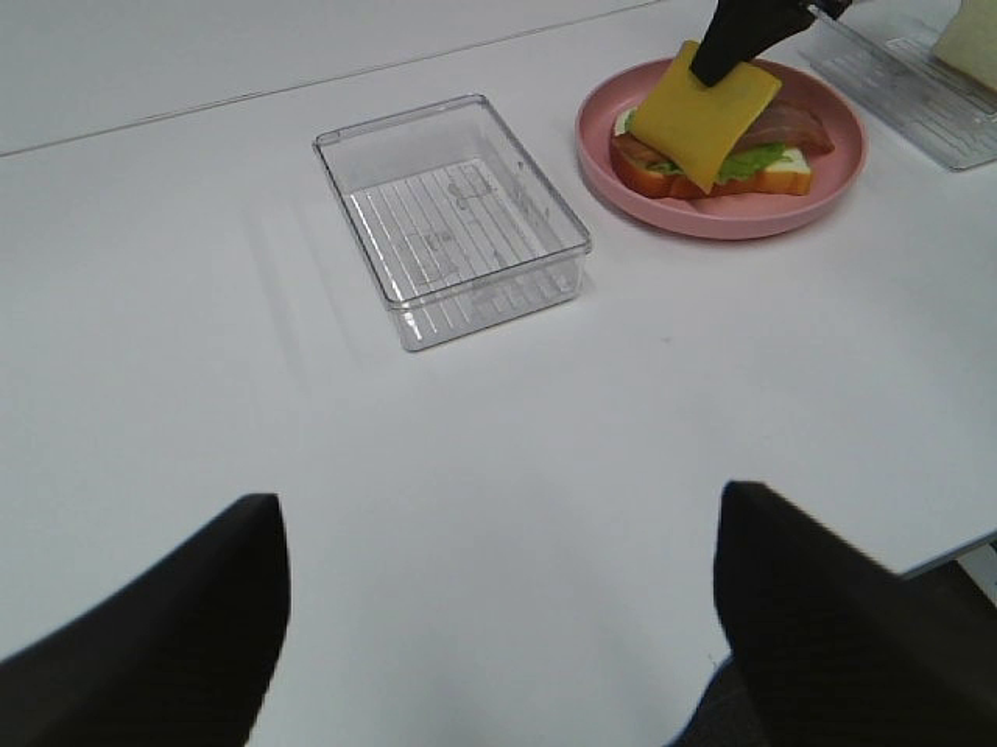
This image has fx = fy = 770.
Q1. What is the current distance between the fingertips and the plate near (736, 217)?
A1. approx. 44.0cm

